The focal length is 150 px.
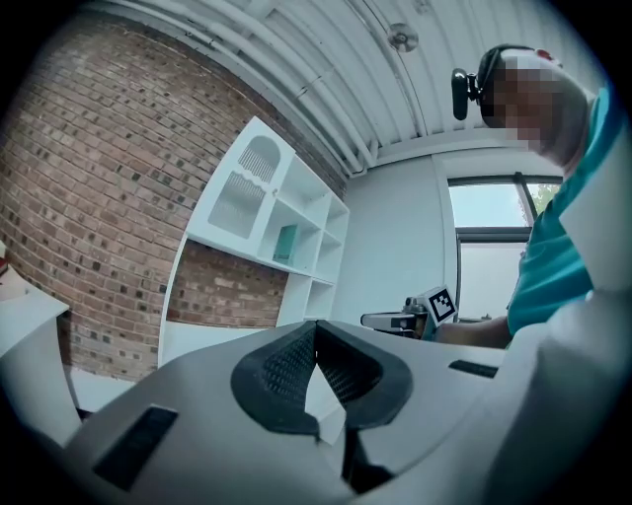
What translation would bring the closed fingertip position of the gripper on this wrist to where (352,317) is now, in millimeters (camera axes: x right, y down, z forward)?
(334, 546, 1158)

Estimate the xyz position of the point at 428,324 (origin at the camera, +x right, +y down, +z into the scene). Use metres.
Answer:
(0.214, 0.138, 0.225)

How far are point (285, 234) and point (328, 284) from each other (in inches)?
18.84

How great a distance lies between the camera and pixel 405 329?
241 mm

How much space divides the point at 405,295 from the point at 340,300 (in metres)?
0.597

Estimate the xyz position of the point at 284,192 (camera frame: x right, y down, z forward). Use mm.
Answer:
(-212, -423, 1028)

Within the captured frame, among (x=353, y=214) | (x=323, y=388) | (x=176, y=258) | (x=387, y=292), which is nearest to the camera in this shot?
(x=176, y=258)

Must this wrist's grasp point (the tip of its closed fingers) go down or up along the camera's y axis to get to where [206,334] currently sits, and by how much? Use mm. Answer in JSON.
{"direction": "down", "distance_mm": 397}

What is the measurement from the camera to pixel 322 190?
1.077 metres

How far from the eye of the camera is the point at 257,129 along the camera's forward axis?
0.589m

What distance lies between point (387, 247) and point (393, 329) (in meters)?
1.179

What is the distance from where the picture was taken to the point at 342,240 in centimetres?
122.1

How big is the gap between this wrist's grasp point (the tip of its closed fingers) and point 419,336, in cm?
25.8

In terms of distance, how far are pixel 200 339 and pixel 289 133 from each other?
1675 millimetres

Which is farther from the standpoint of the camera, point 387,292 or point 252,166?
point 387,292

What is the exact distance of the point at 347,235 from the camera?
1617 millimetres

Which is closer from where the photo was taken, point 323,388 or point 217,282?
point 323,388

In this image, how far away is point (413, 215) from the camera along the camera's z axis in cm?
122.5

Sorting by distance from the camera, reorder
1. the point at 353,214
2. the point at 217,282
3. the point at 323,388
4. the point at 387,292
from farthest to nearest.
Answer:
the point at 353,214 → the point at 387,292 → the point at 217,282 → the point at 323,388

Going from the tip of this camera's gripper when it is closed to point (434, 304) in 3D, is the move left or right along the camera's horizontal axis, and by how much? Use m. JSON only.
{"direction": "right", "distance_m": 0.222}

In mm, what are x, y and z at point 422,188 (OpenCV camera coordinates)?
(1071, -622, 1234)

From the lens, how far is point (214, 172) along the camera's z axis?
18.71 inches

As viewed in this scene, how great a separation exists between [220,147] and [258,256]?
76.2 cm

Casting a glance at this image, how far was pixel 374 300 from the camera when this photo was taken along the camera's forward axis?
47.28 inches

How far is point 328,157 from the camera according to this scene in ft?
5.057

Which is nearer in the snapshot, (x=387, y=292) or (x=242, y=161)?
(x=242, y=161)

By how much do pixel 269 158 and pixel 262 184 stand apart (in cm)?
17.0
